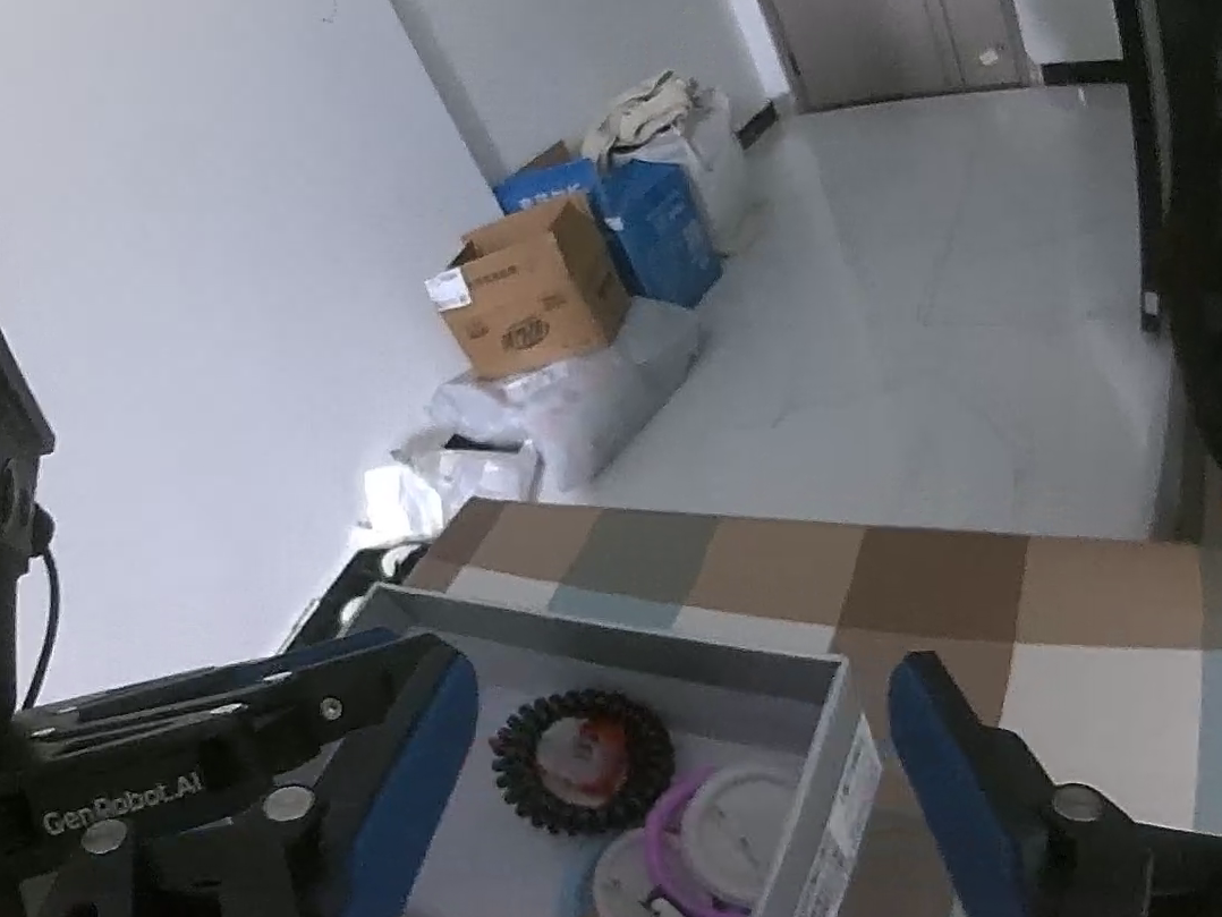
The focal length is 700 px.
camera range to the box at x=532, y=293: 103.8cm
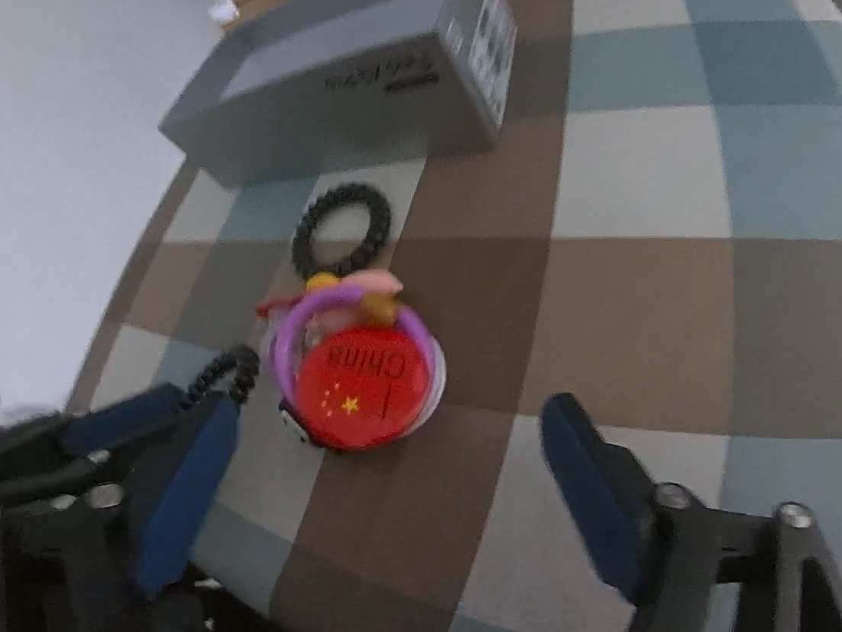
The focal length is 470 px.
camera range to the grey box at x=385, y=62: 16.2cm
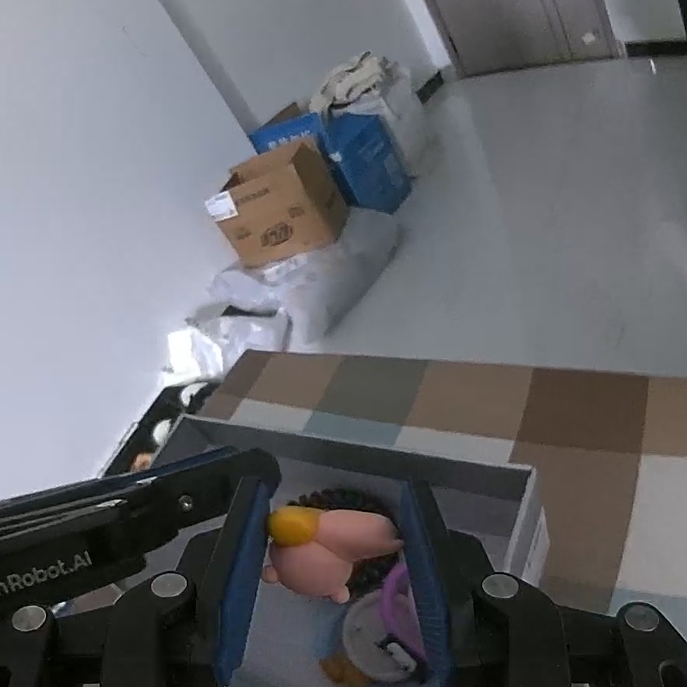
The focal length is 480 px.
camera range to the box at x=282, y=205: 101.6cm
